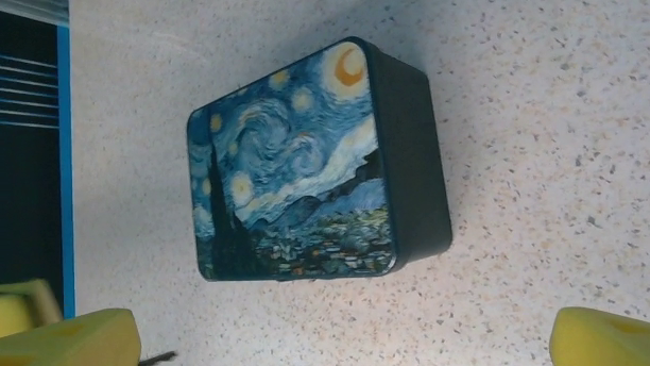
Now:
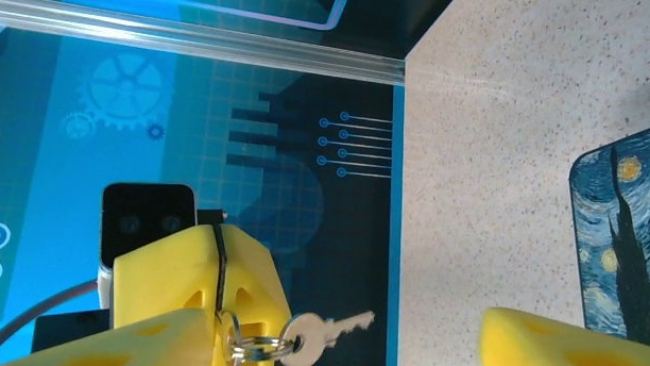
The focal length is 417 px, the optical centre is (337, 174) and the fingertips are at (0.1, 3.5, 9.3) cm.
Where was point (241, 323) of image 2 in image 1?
out of view
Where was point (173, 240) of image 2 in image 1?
out of view
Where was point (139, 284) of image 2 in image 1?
out of view
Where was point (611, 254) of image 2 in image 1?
[207, 182]
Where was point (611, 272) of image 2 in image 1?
[207, 195]
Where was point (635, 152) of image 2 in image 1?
[219, 111]
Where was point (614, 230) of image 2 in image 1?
[209, 165]
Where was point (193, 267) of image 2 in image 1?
out of view
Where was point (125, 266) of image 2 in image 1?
out of view
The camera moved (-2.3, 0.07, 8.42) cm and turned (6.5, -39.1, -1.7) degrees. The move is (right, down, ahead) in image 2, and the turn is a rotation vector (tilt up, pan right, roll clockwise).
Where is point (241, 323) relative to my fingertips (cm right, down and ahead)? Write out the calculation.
Same point in image 1: out of view, so can't triangulate
Depth ≈ 11.7 cm
Right of the camera = (x − centre x) × depth ÷ focal length = (241 − 337) × 11.7 ÷ 417 = -2.7 cm
Down from the camera = (y − centre y) × depth ÷ focal length = (323 − 174) × 11.7 ÷ 417 = 4.2 cm
From the fingertips = (right, down, depth) − fingertips = (-2.7, 4.2, 11.7) − (0.1, 3.5, 9.3) = (-2.8, 0.7, 2.4) cm
Is that point where the fingertips would close? no
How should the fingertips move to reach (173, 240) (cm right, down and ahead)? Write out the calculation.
Same point in image 1: out of view, so can't triangulate
Depth ≈ 11.7 cm
Right of the camera = (x − centre x) × depth ÷ focal length = (173 − 337) × 11.7 ÷ 417 = -4.6 cm
Down from the camera = (y − centre y) × depth ÷ focal length = (240 − 174) × 11.7 ÷ 417 = 1.9 cm
From the fingertips = (right, down, depth) − fingertips = (-4.6, 1.9, 11.7) − (0.1, 3.5, 9.3) = (-4.7, -1.6, 2.4) cm
Is that point where the fingertips would close? no
